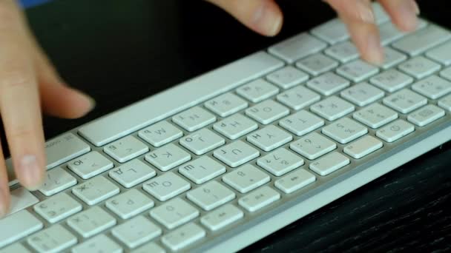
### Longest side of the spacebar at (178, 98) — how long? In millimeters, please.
Best guess, 87 mm.

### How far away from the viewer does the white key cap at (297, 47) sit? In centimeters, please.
About 55 cm from the camera.

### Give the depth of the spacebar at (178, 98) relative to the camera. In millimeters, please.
Depth: 510 mm.

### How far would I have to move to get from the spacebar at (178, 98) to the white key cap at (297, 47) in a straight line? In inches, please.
It's about 3 in.

